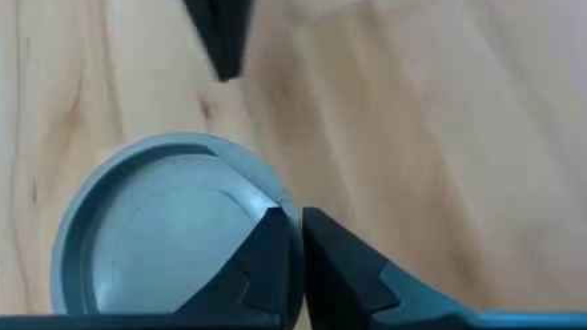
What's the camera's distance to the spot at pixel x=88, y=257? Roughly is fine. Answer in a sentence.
The spot at pixel x=88, y=257 is at a depth of 115 millimetres.

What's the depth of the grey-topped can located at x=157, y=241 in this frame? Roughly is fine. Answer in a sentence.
The grey-topped can located at x=157, y=241 lies at roughly 113 millimetres from the camera.

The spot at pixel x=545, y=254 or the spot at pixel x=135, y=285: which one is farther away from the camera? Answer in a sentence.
Of the spot at pixel x=545, y=254 and the spot at pixel x=135, y=285, the camera is farther from the spot at pixel x=545, y=254.

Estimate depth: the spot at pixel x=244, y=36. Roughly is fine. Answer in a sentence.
The distance between the lens and the spot at pixel x=244, y=36 is 180 millimetres.

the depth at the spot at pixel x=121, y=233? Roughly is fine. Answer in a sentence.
The distance between the lens and the spot at pixel x=121, y=233 is 115 millimetres.

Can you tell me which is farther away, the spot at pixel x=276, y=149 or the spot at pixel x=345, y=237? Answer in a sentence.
Ranking the spot at pixel x=276, y=149 and the spot at pixel x=345, y=237 by depth, the farther comes out as the spot at pixel x=276, y=149.

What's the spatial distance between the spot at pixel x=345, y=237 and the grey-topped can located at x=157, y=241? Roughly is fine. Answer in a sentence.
Measured point to point, the spot at pixel x=345, y=237 and the grey-topped can located at x=157, y=241 are 53 millimetres apart.

